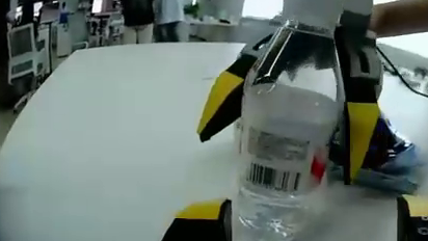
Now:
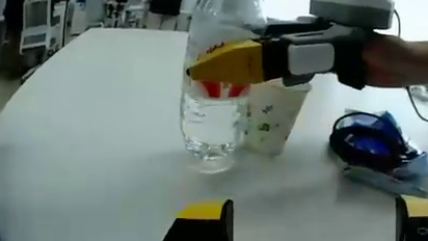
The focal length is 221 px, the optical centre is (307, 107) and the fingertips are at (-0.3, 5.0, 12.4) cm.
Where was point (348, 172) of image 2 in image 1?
[337, 172]
